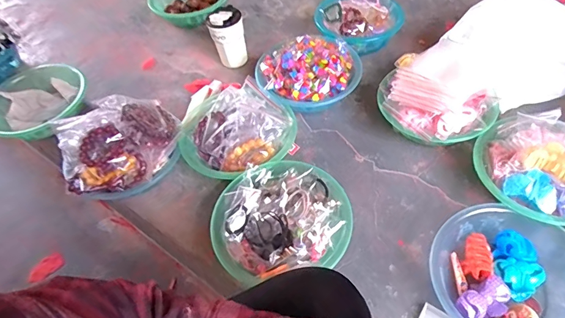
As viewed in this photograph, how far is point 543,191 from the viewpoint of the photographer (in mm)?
631

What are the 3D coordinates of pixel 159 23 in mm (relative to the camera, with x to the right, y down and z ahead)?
(-355, -394, 1163)

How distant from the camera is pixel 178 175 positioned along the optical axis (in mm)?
836

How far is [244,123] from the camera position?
0.806m

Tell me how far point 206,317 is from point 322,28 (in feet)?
2.767

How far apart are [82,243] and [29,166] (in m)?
0.330

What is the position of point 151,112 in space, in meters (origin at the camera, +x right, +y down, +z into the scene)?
(-0.266, -0.095, 0.820)

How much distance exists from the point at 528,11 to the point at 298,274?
88.9cm

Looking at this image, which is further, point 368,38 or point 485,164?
point 368,38

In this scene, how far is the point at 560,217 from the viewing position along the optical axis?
614 millimetres

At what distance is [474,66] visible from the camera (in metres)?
0.831

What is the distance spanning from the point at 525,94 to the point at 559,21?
0.757ft

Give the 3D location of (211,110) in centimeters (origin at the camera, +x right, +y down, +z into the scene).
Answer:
(-15.3, -10.4, 85.9)

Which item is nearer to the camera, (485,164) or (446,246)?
(446,246)

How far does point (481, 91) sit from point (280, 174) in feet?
1.395

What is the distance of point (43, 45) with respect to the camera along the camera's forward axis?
1276 millimetres

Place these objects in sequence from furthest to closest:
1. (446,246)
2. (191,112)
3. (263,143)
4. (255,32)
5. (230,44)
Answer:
1. (255,32)
2. (230,44)
3. (191,112)
4. (263,143)
5. (446,246)

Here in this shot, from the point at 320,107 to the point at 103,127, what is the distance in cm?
44.5

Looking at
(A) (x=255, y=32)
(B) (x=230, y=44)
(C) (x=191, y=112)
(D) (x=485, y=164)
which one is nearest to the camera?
(D) (x=485, y=164)

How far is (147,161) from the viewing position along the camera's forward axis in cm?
79.1

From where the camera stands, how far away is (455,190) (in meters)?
0.740

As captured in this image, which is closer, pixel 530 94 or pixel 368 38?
pixel 530 94

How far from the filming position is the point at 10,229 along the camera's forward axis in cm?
110.9
